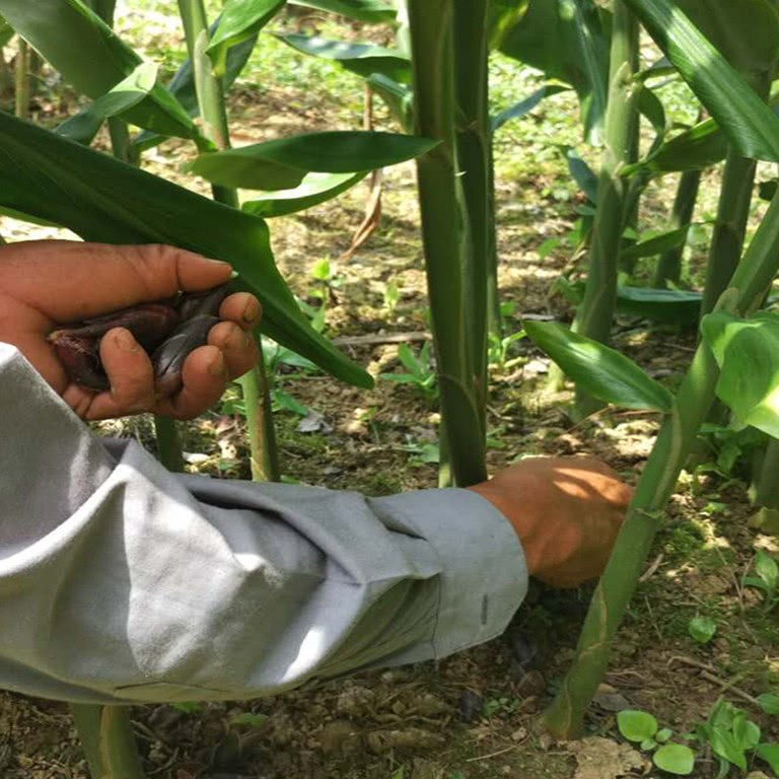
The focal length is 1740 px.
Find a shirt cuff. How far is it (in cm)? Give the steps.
Location: (465, 566)
Edges: (449, 489), (477, 643)
Size in the image = √((477 - 449)² + (643 - 489)²) = 157 px
Actual size ≈ 9.0 cm
Distance from the camera = focal length × actual size / size in the image = 1740 × 9.0 / 157 = 99.7 cm
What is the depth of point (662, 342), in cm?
146.6
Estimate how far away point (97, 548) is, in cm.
86.7
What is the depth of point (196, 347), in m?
0.978
